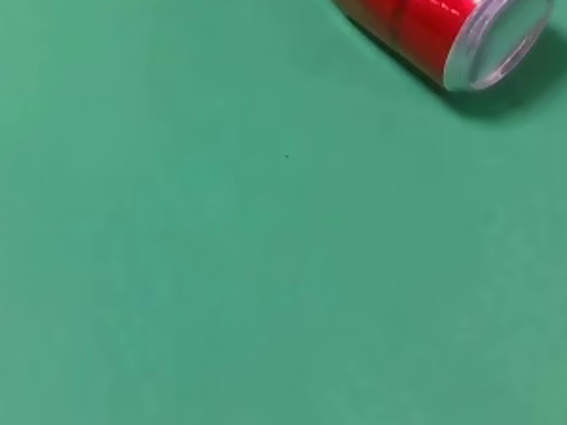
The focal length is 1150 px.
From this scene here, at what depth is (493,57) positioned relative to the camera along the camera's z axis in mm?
398

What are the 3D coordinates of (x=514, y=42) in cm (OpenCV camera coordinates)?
(8.0, -5.9, 39.9)

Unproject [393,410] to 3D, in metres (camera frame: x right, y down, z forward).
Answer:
(0.034, 0.061, 0.361)

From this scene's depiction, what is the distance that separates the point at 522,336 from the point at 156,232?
0.125 m

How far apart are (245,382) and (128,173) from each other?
0.087 m

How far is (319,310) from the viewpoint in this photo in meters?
0.377

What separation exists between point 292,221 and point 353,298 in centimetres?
3.5

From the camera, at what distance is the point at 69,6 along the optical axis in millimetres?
436

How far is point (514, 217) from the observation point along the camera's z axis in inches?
15.66

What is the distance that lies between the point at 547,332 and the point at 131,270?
0.136 metres

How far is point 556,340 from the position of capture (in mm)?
375

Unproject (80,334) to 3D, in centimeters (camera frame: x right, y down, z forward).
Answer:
(-6.5, 3.9, 36.9)

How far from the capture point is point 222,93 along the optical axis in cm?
41.8

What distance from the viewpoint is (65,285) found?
377 millimetres

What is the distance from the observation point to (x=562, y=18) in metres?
0.443

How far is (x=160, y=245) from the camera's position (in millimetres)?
386

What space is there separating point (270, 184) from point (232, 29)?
2.78 inches

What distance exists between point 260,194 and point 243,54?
0.202ft
